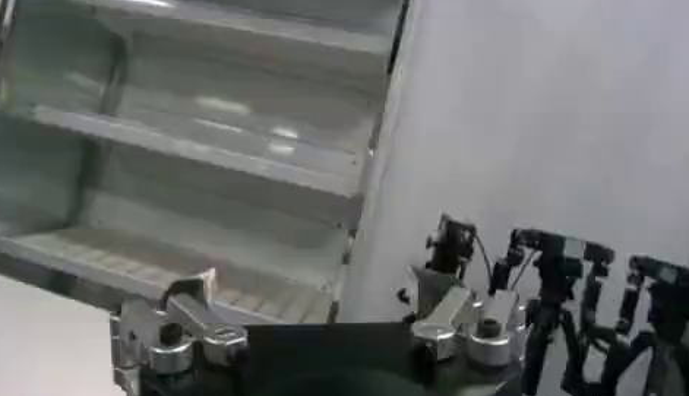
- What's the 3D distance the spot at (155, 158) to the spot at (430, 9)? Give it in feet. Round it.
- Estimated: 3 ft.
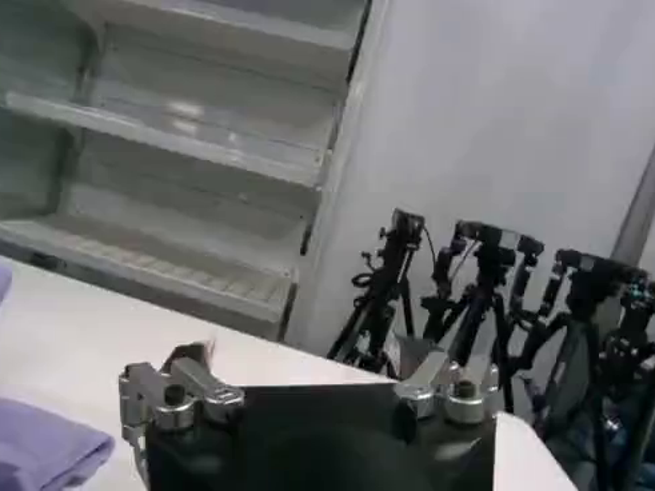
- What's the 3D distance the spot at (360, 152) to the spot at (332, 247)? Give it in feet. Round it.
- Estimated: 1 ft.
